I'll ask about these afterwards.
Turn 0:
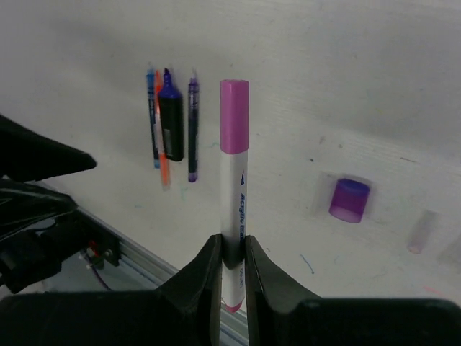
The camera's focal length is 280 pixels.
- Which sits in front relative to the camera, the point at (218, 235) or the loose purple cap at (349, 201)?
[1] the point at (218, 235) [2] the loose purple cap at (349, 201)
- 1
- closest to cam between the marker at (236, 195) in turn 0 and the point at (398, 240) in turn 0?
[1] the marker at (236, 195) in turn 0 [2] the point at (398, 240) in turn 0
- 1
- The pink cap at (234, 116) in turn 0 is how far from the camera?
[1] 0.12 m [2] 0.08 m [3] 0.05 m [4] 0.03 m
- 1
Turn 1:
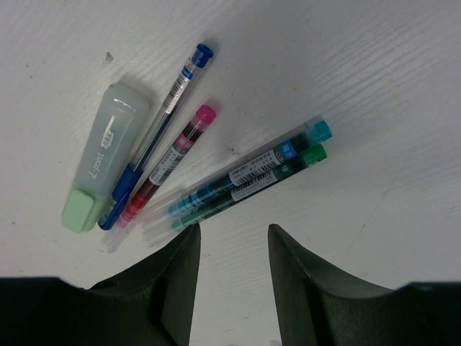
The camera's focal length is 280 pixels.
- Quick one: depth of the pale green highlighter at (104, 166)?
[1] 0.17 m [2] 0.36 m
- 1
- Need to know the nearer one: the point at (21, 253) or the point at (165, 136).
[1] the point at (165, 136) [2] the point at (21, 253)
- 1
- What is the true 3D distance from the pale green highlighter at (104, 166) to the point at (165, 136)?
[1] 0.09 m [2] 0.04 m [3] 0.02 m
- 2
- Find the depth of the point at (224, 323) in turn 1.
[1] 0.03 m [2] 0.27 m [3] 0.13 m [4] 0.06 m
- 2
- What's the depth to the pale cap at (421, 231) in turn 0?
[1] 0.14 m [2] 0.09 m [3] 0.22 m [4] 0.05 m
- 3
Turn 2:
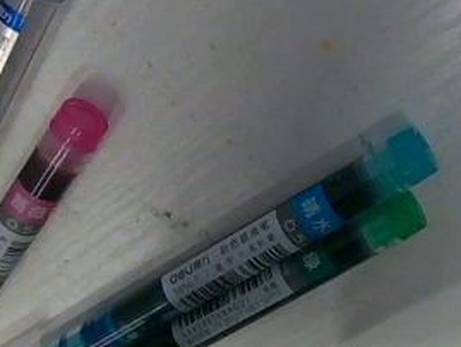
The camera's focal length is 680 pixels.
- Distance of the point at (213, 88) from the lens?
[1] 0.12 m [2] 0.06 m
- 1
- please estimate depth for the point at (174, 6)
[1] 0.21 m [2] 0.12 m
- 2
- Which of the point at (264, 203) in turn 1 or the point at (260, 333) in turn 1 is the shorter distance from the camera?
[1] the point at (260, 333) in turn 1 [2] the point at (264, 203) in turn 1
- 2
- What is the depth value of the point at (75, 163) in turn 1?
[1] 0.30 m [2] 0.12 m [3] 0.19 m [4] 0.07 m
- 3
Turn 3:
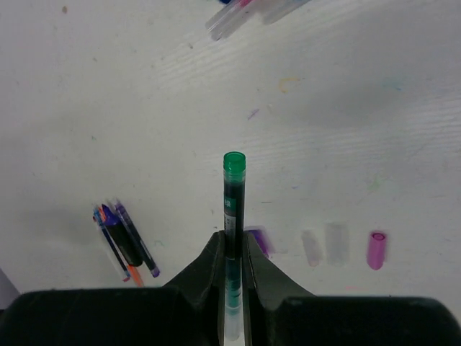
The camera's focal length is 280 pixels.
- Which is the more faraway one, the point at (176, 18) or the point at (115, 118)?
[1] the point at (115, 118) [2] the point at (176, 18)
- 1
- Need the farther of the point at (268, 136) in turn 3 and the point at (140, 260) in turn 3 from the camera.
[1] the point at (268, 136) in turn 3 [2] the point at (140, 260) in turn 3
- 2
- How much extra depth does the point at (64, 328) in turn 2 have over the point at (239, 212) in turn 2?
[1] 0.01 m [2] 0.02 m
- 2
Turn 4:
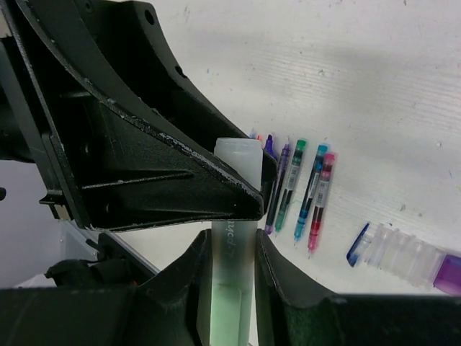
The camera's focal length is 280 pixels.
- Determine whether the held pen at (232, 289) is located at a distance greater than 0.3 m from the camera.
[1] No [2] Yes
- 1
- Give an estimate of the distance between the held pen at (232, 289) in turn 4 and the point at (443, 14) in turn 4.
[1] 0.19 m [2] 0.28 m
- 2
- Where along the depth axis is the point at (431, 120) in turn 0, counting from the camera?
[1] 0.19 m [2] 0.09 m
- 1
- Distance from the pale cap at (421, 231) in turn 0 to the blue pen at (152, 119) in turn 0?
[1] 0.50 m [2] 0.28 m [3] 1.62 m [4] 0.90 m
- 2
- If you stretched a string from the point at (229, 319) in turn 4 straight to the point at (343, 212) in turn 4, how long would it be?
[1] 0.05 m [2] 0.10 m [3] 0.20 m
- 3
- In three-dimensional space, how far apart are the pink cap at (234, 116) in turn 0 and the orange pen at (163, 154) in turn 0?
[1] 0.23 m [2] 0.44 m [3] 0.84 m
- 1
